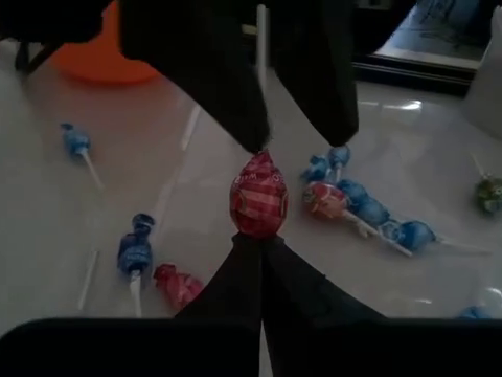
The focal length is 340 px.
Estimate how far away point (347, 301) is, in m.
0.064
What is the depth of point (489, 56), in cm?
38.3
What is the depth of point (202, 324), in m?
0.035
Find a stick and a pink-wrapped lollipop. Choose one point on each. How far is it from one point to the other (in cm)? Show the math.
Stick: pixel (136, 291), depth ~ 19.0 cm
Pink-wrapped lollipop: pixel (258, 194), depth ~ 10.7 cm
Offset in the image plane ~ 8.2 cm
Depth offset = 19.0 - 10.7 = 8.3 cm
Total distance = sqrt(offset in the image plane**2 + depth offset**2) = sqrt(8.2**2 + 8.3**2) = 11.7 cm
